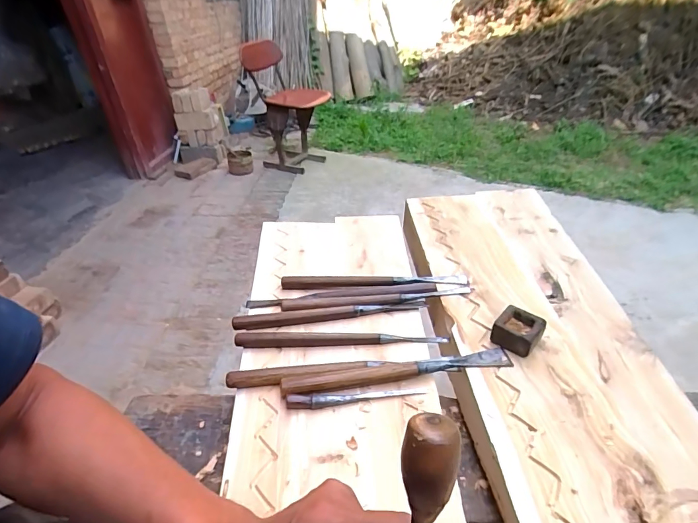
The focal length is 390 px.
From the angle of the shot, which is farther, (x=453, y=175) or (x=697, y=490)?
(x=453, y=175)

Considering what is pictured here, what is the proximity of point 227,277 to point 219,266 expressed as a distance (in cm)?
8.4

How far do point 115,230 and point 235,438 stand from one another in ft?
6.53

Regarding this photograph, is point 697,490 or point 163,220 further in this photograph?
point 163,220

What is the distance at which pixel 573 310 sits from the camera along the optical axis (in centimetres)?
50.6

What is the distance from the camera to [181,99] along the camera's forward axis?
8.370 ft

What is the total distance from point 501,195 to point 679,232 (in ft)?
5.60

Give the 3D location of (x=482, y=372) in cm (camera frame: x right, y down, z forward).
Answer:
(14.8, 12.3, 42.8)

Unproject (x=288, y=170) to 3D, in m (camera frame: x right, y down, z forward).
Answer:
(-0.398, -0.599, 2.559)

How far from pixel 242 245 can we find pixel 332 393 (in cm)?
152.4

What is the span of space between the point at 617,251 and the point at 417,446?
78.22 inches

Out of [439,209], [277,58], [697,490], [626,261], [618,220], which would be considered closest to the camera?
[697,490]

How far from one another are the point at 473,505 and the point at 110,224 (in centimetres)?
223.1

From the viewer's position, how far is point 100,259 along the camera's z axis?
5.744ft

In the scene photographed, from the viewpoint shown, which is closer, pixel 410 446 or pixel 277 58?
pixel 410 446

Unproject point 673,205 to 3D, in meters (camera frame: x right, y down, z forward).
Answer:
(1.741, -0.300, 2.085)

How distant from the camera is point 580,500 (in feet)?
1.04

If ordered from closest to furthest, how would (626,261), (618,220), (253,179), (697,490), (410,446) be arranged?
(410,446), (697,490), (626,261), (618,220), (253,179)

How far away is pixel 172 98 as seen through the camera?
2531 mm

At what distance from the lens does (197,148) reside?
267.5cm

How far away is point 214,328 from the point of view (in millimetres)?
1375

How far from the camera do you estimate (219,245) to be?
1863 mm

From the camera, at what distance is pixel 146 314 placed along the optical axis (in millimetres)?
1490
